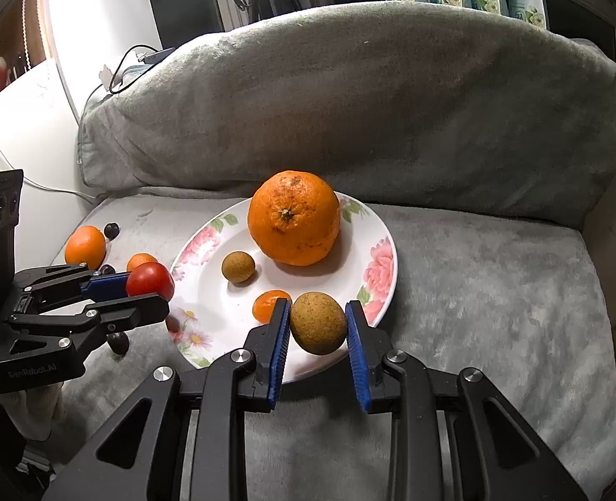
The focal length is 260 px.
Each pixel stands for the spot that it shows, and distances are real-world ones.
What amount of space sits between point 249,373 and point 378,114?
202mm

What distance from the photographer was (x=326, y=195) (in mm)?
179

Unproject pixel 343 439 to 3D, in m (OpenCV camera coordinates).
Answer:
(0.019, 0.108, 0.116)

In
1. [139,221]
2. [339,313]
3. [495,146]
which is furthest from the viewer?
[139,221]

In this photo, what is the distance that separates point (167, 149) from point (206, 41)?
15.2 centimetres

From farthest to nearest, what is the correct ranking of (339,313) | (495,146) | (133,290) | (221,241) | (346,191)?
(346,191)
(221,241)
(495,146)
(133,290)
(339,313)

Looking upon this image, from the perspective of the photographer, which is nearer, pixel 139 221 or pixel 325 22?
pixel 325 22

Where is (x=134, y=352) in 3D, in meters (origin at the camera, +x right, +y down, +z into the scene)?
(-0.157, 0.093, 0.180)

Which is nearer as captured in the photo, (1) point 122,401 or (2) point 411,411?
(2) point 411,411

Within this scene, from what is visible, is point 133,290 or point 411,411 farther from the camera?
point 133,290

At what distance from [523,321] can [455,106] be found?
171 millimetres

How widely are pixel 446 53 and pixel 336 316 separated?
19.5 cm

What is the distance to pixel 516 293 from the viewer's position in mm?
146

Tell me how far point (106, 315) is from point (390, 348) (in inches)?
5.61

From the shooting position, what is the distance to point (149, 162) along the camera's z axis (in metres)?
0.330

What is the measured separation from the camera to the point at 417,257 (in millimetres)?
194

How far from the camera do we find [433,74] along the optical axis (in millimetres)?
143

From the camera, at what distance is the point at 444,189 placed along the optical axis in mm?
210

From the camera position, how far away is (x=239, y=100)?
20.4cm

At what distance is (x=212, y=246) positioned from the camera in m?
0.224

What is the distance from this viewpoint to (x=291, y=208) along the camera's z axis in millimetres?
173

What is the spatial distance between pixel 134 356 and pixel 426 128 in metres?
0.320

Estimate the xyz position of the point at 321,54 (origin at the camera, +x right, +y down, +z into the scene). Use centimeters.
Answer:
(1.0, -15.4, 15.9)
